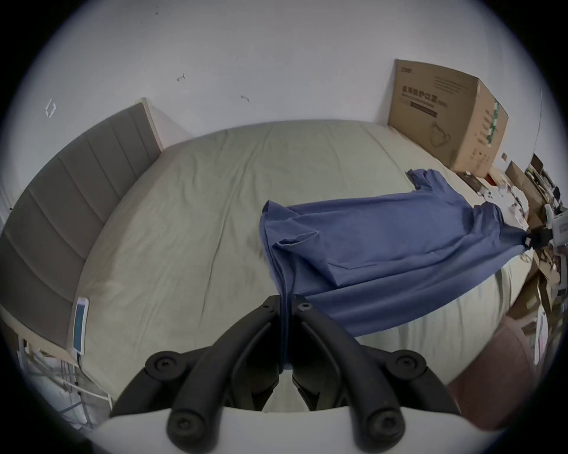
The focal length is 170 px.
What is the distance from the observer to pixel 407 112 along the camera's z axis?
0.658 meters

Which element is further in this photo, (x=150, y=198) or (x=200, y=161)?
(x=200, y=161)

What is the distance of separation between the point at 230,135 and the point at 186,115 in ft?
1.168

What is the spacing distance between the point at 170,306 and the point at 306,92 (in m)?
1.080

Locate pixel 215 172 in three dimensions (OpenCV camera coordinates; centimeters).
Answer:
(-21.7, -17.4, 48.6)

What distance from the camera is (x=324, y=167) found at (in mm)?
460

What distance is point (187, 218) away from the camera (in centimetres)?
35.6

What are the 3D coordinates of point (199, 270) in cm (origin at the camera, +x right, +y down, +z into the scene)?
(-14.9, 7.6, 26.8)

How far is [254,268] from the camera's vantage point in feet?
0.876

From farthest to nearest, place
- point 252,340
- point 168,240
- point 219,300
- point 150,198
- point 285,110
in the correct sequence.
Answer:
point 285,110 → point 150,198 → point 168,240 → point 219,300 → point 252,340

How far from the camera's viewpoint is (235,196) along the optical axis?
393 millimetres

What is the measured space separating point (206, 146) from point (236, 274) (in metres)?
0.685

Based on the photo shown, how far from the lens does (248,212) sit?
1.158 ft

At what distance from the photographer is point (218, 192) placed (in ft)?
1.351

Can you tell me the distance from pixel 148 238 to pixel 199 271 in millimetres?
198

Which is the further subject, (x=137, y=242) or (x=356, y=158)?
(x=356, y=158)

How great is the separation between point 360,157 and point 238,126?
2.376 ft

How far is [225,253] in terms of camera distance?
29.0cm

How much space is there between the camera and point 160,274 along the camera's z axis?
0.867 ft

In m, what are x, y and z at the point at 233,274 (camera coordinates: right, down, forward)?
(-0.083, 0.077, 0.263)

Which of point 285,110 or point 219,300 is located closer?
point 219,300

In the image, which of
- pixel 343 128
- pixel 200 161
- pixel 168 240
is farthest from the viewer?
pixel 343 128

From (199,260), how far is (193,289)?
0.193 ft
